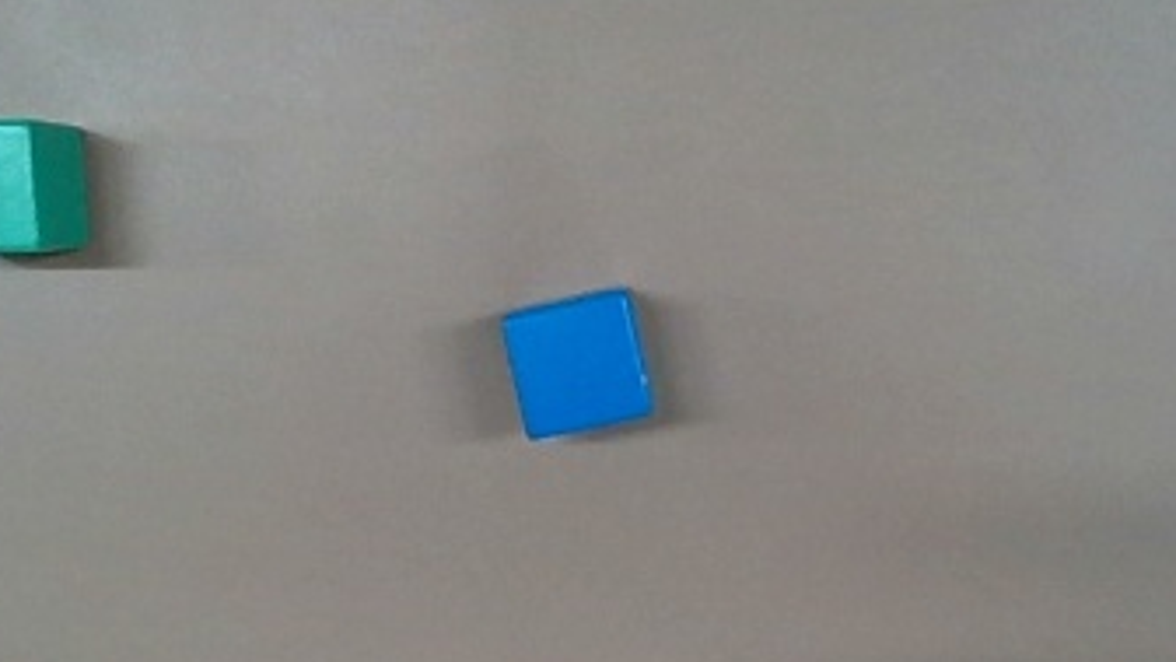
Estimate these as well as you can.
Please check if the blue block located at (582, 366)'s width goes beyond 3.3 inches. no
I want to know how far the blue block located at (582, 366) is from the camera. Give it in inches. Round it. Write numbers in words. twenty inches
